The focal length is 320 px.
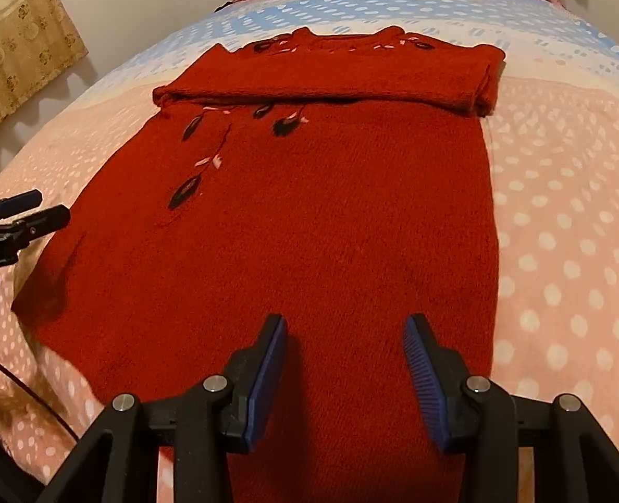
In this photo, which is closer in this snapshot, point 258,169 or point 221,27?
point 258,169

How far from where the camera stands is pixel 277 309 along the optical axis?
134 millimetres

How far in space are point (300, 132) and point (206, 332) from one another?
0.465 feet

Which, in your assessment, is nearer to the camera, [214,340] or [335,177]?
[214,340]

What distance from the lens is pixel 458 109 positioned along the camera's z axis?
0.650 feet

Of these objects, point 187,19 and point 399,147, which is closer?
point 399,147

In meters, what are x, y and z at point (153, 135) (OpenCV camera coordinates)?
(-0.164, -0.117, 0.290)

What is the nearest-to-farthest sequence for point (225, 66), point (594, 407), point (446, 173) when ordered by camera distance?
point (594, 407)
point (446, 173)
point (225, 66)

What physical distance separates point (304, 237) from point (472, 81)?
0.19m

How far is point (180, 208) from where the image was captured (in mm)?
198

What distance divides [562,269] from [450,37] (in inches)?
15.15

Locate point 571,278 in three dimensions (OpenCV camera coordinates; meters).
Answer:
(0.118, 0.014, 0.109)

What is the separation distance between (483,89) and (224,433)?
0.27m

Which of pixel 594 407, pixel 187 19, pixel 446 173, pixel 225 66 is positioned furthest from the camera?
pixel 187 19

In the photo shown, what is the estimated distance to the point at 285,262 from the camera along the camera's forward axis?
5.78 inches

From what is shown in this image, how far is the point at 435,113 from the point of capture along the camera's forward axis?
19.6 centimetres

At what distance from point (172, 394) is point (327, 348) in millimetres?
70

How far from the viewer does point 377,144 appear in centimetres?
18.2

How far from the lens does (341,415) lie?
0.343 ft

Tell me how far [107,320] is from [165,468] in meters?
0.09

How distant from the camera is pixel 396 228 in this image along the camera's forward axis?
0.14 meters

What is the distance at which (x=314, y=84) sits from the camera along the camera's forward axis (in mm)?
251

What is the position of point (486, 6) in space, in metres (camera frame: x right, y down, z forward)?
(0.396, -0.572, 0.495)
